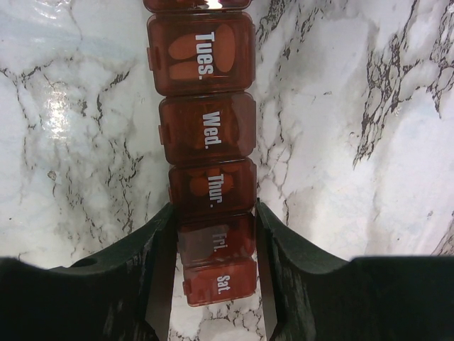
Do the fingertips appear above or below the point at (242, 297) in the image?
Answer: In the image, the fingertips are above the point at (242, 297).
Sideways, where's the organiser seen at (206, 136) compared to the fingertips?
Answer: That's 0.3 cm left.
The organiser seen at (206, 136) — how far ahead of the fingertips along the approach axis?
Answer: Approx. 0.5 cm.
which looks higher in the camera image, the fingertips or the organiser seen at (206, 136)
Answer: The organiser seen at (206, 136) is higher in the camera image.
